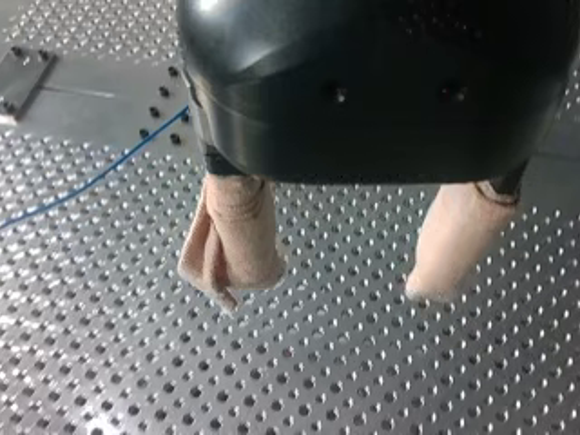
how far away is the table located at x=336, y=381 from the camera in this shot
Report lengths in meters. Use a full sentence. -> The scene depth at the table located at x=336, y=381 is 0.41 m.
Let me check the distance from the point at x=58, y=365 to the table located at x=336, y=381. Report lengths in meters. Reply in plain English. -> Straight-line distance, the point at x=58, y=365 to the table located at x=336, y=381: 0.21 m.
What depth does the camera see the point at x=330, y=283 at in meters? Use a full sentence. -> Along the camera's viewing axis, the point at x=330, y=283 is 0.46 m out.
